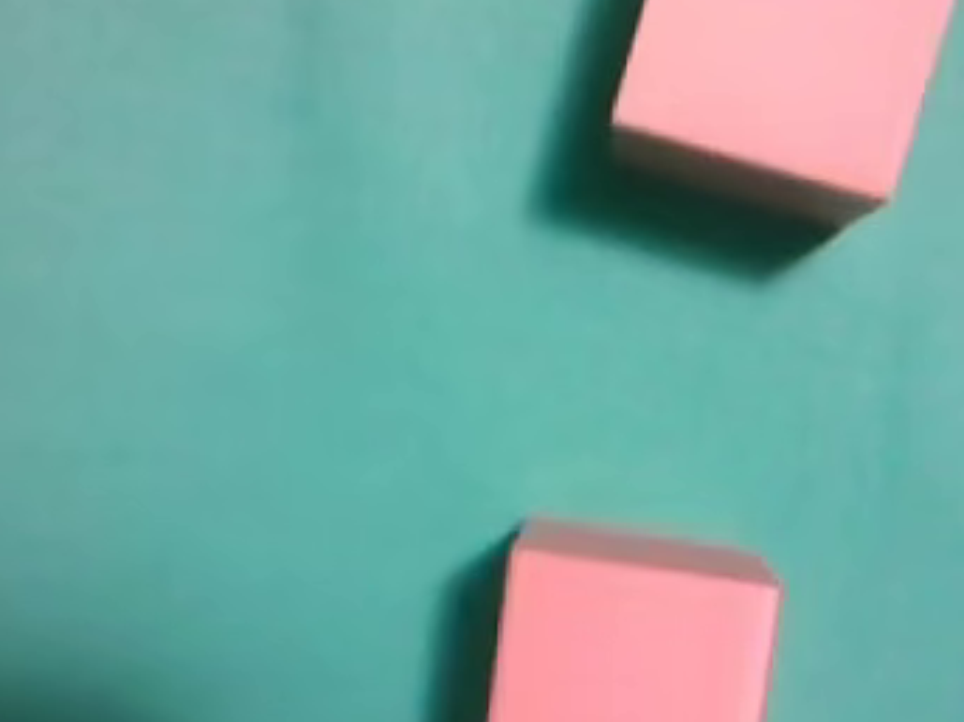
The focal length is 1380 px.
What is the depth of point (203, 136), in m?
0.175
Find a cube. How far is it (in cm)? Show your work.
Pixel: (630, 678)
Endpoints: (496, 669), (763, 709)
Apparent span = √((763 − 496)² + (709 − 669)²) = 270 px
Physical span ≈ 3.0 cm
Depth = focal length × physical span / apparent span = 1380 × 3.0 / 270 = 15.3 cm
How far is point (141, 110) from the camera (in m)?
0.175
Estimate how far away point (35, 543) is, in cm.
18.1
